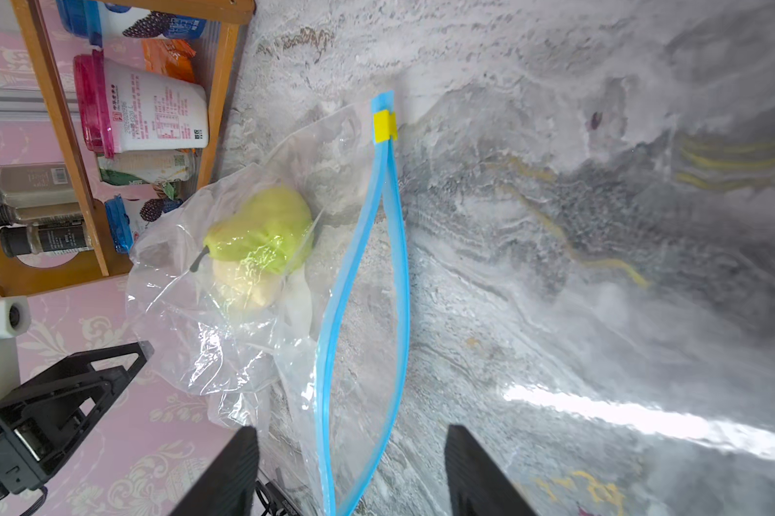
### Compute the distance along the gripper's forward axis from the finger tips to the blue zip strip near (x=391, y=180). Measure in cm. Tell me briefly.
Approx. 12.1 cm.

### Does the end effector need a leftward or rightward shift to align with the blue zip strip near (x=391, y=180)? Tell me briefly.
Right, that's it.

